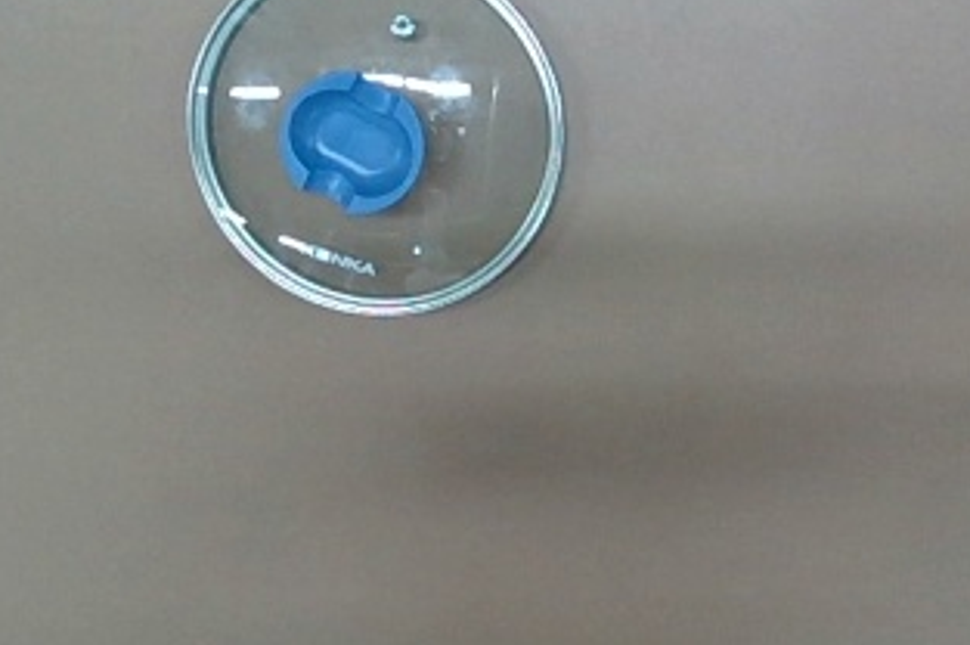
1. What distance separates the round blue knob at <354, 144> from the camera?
50.0 centimetres.
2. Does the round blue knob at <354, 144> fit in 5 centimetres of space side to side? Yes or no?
No.
